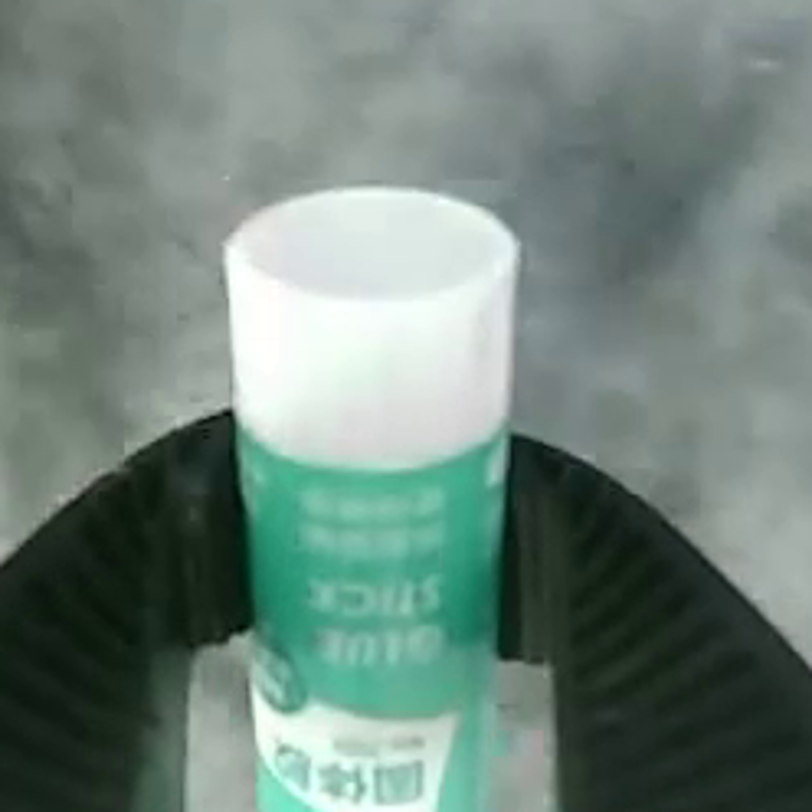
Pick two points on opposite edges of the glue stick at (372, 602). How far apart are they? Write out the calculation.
True size ≈ 2.0 cm
Edge pixels: (257, 602), (496, 602)
Apparent size = 496 - 257 = 239 px
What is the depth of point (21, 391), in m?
0.145
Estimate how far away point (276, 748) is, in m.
0.125
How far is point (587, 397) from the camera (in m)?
0.144
